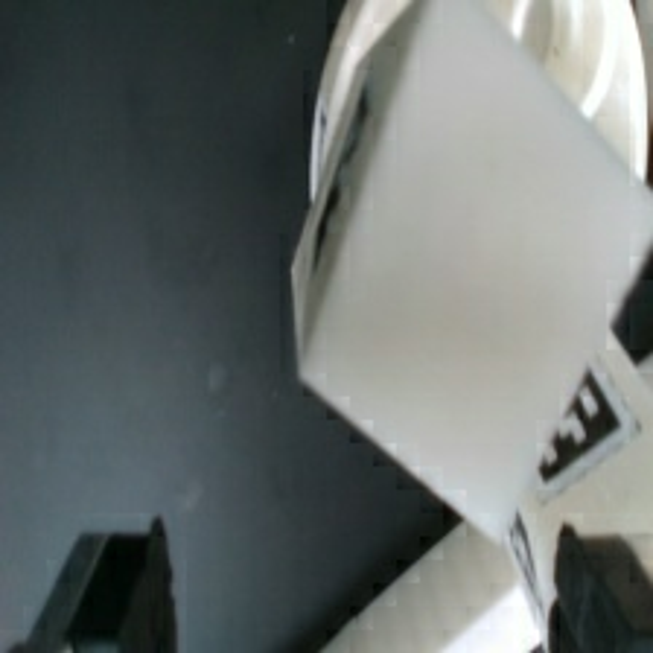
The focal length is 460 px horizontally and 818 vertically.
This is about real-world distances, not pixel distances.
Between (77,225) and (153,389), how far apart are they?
0.134ft

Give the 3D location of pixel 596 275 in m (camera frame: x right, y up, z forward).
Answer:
(0.037, 0.004, 0.064)

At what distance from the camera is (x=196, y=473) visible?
0.181 metres

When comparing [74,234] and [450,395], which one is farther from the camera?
[74,234]

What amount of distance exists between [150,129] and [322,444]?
90 mm

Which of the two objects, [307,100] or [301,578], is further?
[301,578]

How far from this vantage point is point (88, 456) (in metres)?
0.174

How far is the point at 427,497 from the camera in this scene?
0.194 m

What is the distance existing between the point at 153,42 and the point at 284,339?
7.1 cm

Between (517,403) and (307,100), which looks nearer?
(517,403)

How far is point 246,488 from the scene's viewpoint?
184 millimetres

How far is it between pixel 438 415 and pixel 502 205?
2.0 centimetres

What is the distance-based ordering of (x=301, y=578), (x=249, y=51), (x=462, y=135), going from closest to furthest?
(x=462, y=135) < (x=249, y=51) < (x=301, y=578)

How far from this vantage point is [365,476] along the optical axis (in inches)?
7.44

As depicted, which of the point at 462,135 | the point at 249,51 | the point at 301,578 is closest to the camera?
the point at 462,135

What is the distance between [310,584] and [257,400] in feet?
0.176

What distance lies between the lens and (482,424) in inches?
2.78

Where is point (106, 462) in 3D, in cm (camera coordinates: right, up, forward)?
(-8.5, -3.0, 17.6)

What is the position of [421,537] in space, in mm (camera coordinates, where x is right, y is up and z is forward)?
(39, -52, 198)

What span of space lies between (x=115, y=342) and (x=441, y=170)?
141 millimetres

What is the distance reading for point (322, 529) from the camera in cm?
19.2

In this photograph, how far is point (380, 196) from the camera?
0.062 m

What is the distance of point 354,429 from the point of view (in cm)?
18.4
